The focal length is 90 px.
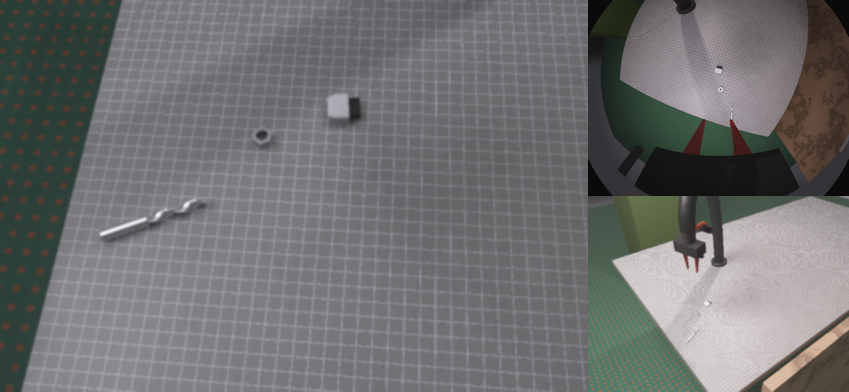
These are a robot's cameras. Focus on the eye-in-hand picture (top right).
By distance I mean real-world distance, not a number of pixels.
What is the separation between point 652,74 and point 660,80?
0.063m

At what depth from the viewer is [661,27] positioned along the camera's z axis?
0.864 ft

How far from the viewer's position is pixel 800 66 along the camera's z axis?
0.306m

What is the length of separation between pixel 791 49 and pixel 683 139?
1.981 metres

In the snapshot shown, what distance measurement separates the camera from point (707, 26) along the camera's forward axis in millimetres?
275

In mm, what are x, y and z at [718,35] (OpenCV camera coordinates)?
(-1, -239, 288)

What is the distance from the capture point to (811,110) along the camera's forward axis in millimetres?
302

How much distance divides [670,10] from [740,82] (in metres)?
0.489

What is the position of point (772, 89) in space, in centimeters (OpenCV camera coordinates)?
(24.3, -3.5, 35.0)

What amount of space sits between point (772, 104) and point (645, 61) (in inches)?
25.70

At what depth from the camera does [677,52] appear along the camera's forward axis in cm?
30.8

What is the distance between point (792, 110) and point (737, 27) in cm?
58.8

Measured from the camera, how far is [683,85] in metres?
0.351

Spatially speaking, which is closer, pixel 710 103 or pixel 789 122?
pixel 710 103

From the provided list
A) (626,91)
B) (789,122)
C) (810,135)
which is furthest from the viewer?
(626,91)

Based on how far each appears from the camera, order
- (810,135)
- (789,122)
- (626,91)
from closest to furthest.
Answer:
1. (810,135)
2. (789,122)
3. (626,91)

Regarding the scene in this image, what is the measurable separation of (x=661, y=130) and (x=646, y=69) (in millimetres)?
1694

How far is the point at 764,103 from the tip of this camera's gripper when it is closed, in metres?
0.313

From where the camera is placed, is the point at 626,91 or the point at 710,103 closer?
the point at 710,103

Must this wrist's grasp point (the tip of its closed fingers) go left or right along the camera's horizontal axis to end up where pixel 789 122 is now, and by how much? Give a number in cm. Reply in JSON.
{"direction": "right", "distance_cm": 47.3}

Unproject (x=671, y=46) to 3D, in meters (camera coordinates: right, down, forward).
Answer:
(-0.199, -0.219, 0.298)

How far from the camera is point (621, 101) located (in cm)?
137.1

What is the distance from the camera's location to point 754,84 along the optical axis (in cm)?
34.4

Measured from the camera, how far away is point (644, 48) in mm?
291

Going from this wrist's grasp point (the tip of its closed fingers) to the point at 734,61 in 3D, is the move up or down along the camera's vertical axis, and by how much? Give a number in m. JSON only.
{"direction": "up", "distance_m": 0.178}

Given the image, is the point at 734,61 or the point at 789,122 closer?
the point at 734,61

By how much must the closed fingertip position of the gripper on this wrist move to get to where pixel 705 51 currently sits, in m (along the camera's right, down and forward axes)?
(-0.048, -0.213, 0.171)
